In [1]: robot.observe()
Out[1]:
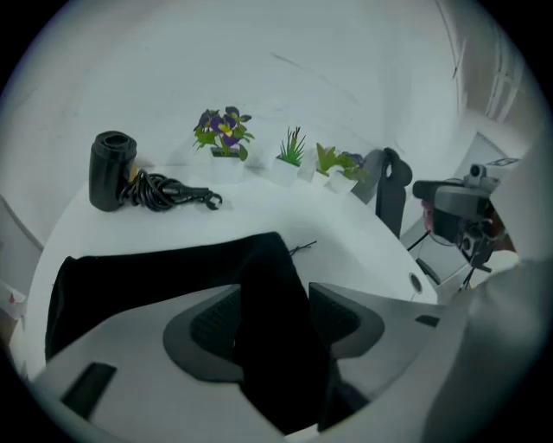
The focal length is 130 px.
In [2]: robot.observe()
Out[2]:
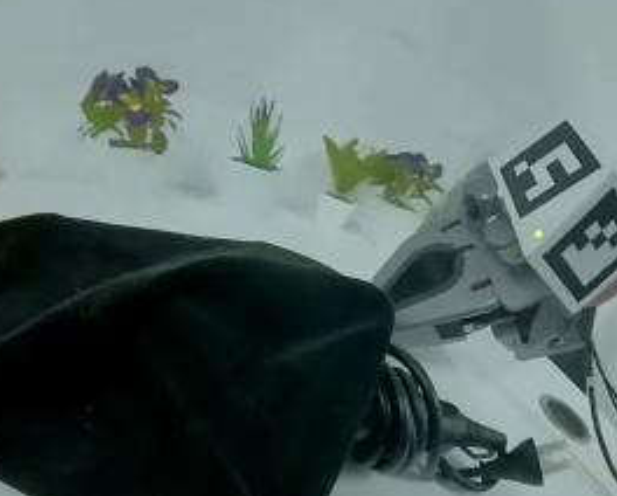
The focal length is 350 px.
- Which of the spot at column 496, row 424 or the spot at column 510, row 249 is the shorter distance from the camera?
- the spot at column 510, row 249
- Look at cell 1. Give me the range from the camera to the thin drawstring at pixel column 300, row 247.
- 22.0 centimetres
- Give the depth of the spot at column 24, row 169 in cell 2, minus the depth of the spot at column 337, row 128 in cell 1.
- 7.8 centimetres
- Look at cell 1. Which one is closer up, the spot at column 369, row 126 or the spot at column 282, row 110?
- the spot at column 282, row 110
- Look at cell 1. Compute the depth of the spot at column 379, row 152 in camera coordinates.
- 52.6 centimetres
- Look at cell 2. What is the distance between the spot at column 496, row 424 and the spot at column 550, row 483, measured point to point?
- 6.4 centimetres
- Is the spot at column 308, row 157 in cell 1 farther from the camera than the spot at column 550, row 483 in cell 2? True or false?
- true
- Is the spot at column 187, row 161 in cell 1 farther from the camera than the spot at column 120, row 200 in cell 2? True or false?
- false
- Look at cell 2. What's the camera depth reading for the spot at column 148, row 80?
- 42.5 centimetres
